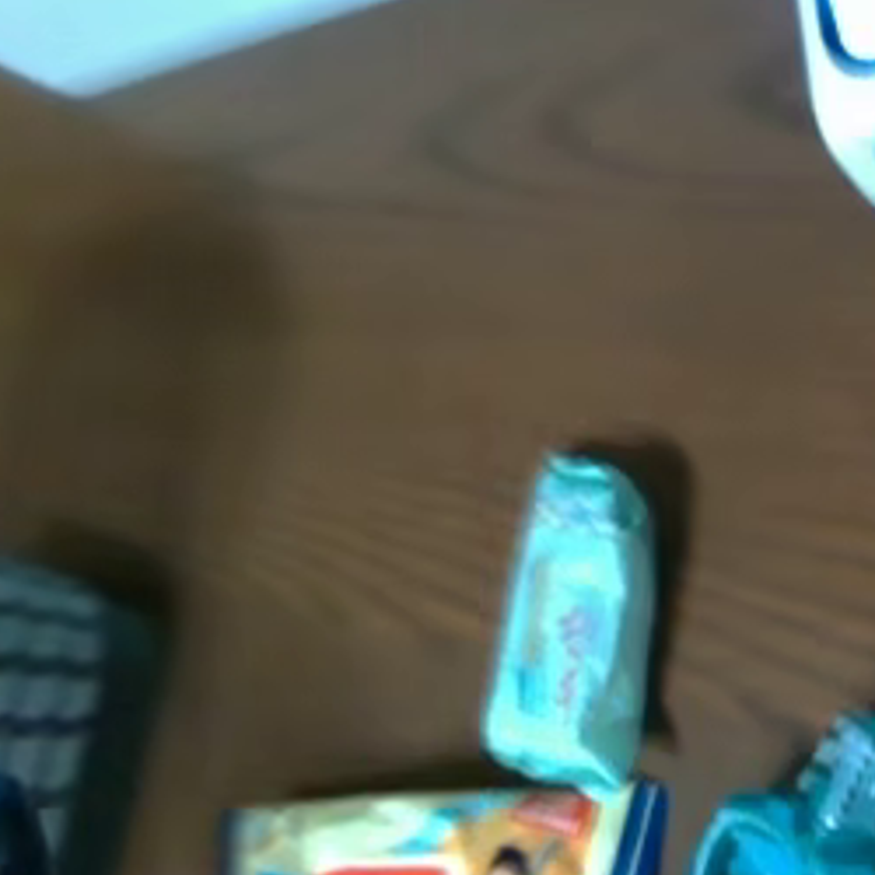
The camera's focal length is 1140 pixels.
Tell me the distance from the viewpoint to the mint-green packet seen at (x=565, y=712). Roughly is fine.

40 centimetres

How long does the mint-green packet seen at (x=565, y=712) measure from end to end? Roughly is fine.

12 centimetres

